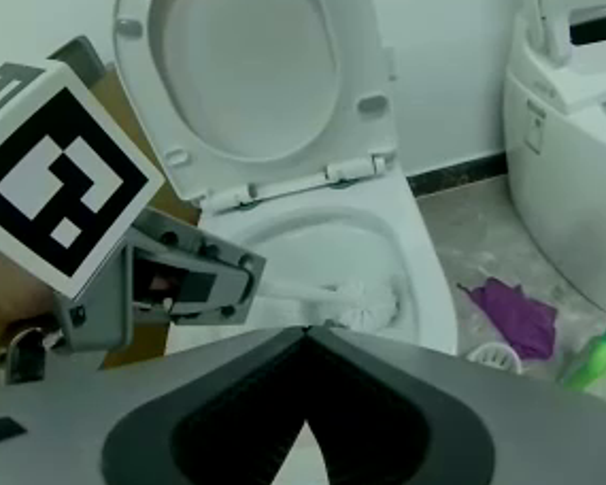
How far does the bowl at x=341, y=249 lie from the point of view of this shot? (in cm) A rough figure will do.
It's roughly 55 centimeters from the lens.
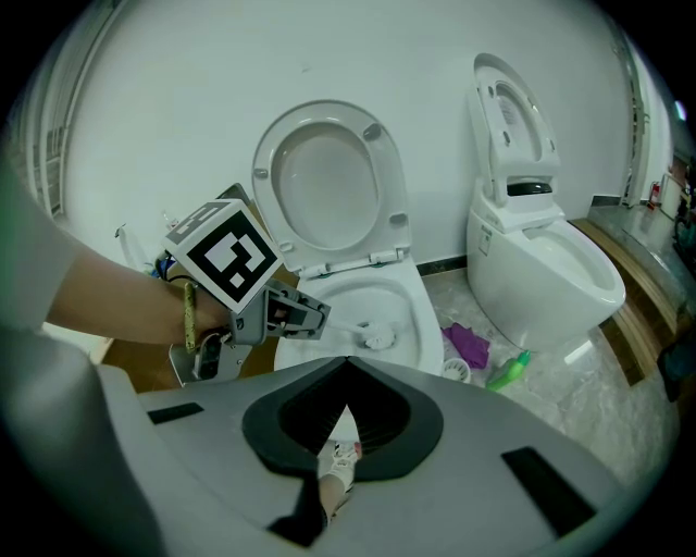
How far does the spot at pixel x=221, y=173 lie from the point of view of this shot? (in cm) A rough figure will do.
It's roughly 53 centimeters from the lens.
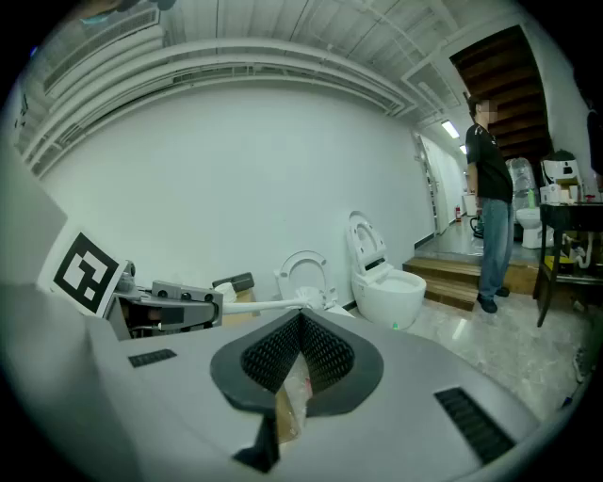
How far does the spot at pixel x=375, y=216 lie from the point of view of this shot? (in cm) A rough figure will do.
It's roughly 150 centimeters from the lens.
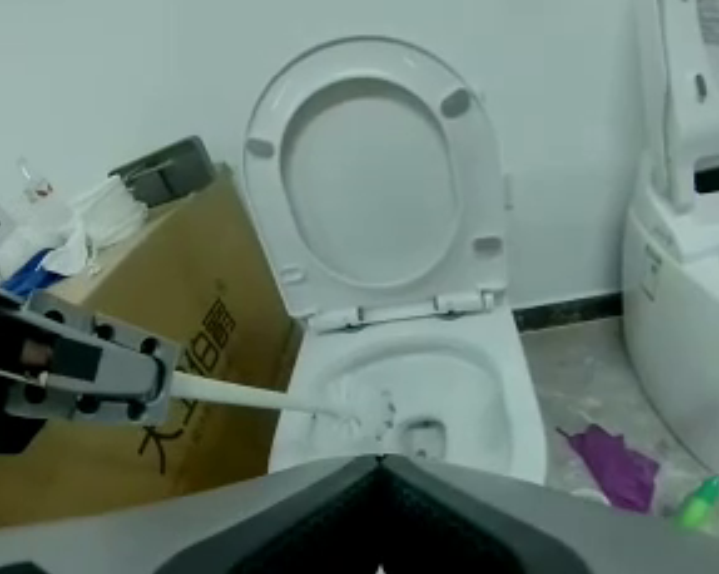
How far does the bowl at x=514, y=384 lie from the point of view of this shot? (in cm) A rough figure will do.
It's roughly 47 centimeters from the lens.
